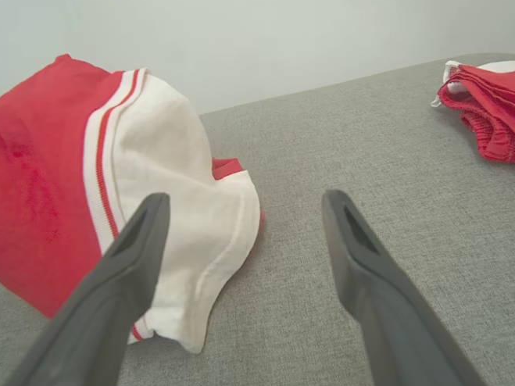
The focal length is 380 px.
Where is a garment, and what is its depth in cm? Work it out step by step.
Pixel: (25, 194)
Edge pixels: (31, 305), (173, 88)
Apparent size = sqrt((173 - 31)^2 + (305 - 88)^2) = 259 px
Real size: about 13.5 cm
Distance from the camera = focal length * real size / apparent size = 380 * 13.5 / 259 = 19.8 cm
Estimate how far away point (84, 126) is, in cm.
19.1
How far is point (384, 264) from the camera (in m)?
0.084
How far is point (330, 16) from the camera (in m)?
0.596
